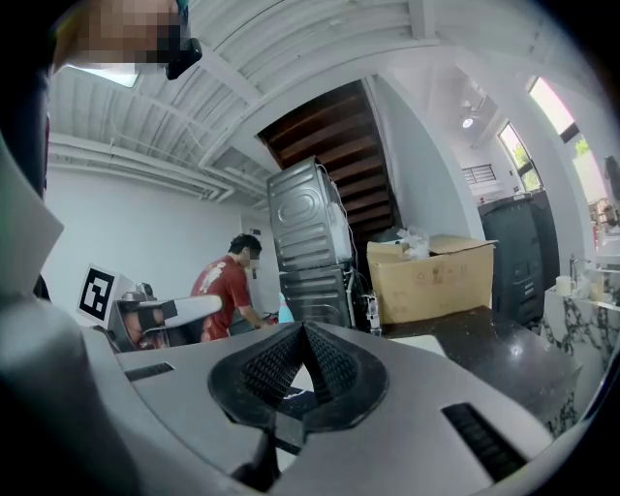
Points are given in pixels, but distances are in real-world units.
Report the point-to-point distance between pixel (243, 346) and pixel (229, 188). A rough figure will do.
8 feet.
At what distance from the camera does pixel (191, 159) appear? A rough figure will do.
5 feet.
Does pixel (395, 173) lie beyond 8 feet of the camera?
No.
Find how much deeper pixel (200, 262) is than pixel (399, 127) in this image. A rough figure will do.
3 feet.
